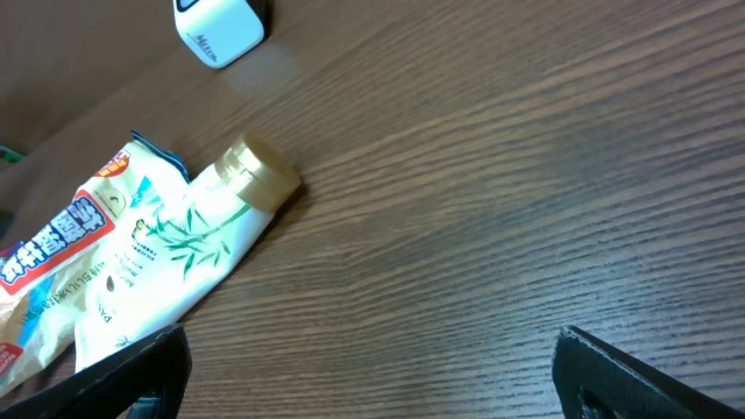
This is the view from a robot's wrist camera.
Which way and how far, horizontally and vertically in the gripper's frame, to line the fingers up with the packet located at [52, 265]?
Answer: 0.246 m to the left, 0.090 m down
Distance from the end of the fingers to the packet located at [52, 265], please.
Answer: about 0.313 m
